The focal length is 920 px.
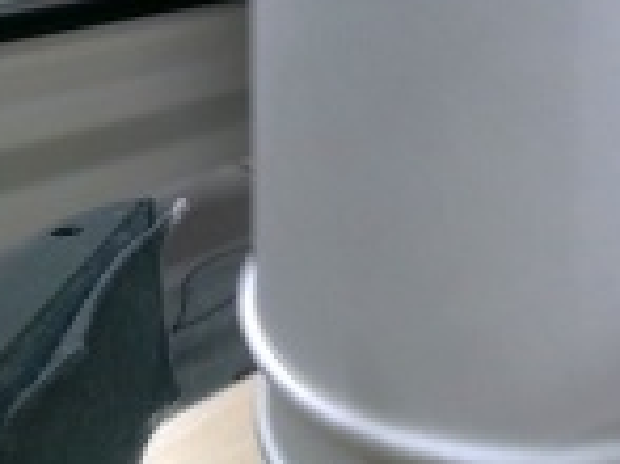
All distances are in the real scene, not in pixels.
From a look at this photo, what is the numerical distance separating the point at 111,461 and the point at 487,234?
4.5cm

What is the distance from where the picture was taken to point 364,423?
0.11m

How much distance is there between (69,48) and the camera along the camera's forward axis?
1.66 metres

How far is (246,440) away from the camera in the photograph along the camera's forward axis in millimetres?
546

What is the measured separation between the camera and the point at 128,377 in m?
0.09

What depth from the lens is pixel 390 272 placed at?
10.7 cm

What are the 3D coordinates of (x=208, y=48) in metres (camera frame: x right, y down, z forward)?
(-0.196, -0.367, 1.854)

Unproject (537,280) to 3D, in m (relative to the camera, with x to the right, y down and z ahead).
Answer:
(0.025, 0.005, 0.100)

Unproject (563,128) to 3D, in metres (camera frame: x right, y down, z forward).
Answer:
(0.027, -0.011, 0.095)

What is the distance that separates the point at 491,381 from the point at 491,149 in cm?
2.7

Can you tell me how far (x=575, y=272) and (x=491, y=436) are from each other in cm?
2.3

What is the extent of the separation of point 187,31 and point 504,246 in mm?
1771

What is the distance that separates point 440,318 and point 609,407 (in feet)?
0.07

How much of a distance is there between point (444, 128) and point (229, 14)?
1.82 meters

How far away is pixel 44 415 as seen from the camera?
7.5 cm

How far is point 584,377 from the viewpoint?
0.10 meters

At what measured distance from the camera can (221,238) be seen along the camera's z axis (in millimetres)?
2029

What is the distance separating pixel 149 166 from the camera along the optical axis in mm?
1845
